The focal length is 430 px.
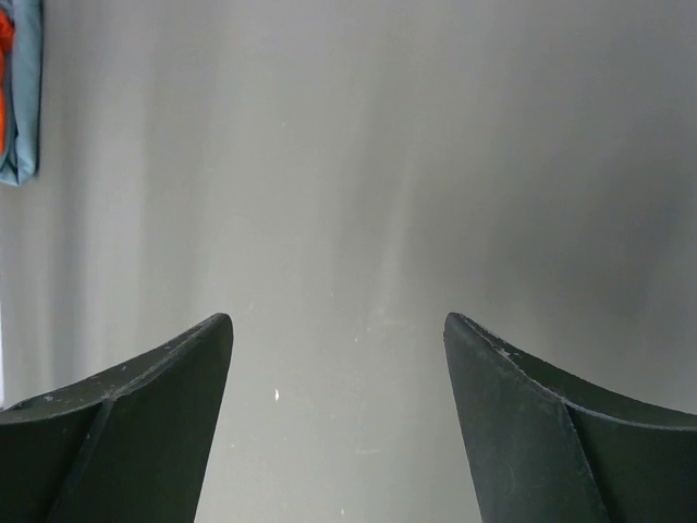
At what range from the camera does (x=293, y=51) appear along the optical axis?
238 millimetres

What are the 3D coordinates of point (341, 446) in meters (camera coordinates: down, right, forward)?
(0.103, -0.004, 0.242)

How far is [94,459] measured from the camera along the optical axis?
0.07 m

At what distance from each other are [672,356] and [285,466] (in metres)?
0.22

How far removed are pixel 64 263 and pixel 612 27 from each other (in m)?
0.52

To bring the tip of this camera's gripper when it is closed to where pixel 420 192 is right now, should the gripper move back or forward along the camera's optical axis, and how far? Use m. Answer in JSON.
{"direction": "forward", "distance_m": 0.050}

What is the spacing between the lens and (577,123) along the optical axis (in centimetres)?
15.8

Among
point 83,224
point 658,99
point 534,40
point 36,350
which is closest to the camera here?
point 658,99

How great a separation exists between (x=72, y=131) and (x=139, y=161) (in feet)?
0.45

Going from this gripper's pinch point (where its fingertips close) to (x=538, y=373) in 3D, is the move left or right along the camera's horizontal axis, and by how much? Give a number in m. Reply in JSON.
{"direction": "right", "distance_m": 0.046}

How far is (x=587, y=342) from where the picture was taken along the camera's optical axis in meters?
0.16

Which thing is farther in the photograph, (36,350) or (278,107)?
(36,350)

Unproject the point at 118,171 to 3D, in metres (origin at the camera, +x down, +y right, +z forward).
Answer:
(-0.082, -0.202, 0.372)

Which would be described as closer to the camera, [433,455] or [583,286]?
[583,286]

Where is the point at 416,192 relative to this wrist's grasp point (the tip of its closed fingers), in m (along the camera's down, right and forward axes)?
(-0.054, 0.036, 0.051)

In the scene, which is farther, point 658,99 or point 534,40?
point 534,40

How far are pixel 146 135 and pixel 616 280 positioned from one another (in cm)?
33.6

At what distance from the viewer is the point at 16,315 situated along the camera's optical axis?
0.58 meters

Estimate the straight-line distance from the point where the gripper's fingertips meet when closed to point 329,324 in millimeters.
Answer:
92

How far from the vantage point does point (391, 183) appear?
0.21 metres

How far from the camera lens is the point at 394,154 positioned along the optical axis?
0.20 metres

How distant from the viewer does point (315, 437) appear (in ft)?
0.83

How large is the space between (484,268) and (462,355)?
65 mm

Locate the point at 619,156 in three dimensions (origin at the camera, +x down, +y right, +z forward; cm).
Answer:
(-3.9, 9.7, 15.1)

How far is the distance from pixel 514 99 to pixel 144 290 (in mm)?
320

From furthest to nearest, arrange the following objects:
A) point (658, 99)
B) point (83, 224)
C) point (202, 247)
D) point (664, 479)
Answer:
point (83, 224)
point (202, 247)
point (658, 99)
point (664, 479)

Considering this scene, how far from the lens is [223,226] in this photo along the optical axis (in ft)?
0.95
